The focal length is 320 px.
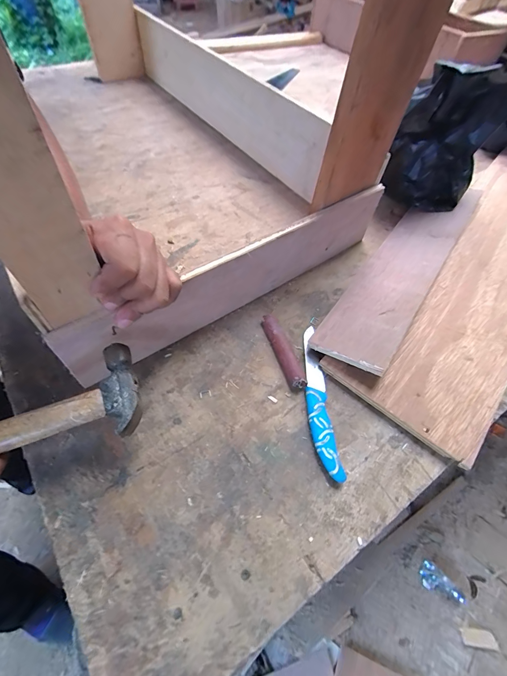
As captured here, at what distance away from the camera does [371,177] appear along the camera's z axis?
1.391 feet

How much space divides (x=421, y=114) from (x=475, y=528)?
1.162 meters

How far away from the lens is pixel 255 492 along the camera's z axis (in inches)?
11.80

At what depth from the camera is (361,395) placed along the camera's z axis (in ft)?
1.163

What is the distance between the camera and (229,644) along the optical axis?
9.44 inches

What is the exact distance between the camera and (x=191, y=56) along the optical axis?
62.2 centimetres

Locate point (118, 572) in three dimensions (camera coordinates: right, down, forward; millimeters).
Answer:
(-111, 193, 259)

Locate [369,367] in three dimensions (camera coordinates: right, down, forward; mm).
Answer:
(127, 32, 343)

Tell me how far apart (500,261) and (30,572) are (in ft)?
3.982

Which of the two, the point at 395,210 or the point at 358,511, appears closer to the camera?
the point at 358,511

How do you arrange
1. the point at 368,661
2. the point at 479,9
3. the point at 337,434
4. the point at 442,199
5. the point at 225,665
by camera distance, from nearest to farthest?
the point at 225,665 → the point at 337,434 → the point at 442,199 → the point at 368,661 → the point at 479,9

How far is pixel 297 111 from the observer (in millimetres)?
489

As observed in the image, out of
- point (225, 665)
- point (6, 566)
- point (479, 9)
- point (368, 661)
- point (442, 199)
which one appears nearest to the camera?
point (225, 665)

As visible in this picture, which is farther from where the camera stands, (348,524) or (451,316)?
(451,316)

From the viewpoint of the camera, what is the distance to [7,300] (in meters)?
0.407

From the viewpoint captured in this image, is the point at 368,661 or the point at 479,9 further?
the point at 479,9

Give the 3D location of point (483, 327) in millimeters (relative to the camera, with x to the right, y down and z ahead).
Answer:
(295, -14, 405)

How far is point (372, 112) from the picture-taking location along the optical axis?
32.1 cm

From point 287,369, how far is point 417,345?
16.6 cm

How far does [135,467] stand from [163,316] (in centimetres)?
15.3

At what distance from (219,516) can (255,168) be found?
598 millimetres

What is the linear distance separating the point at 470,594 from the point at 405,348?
3.195 feet

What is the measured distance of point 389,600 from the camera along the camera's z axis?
0.871 m
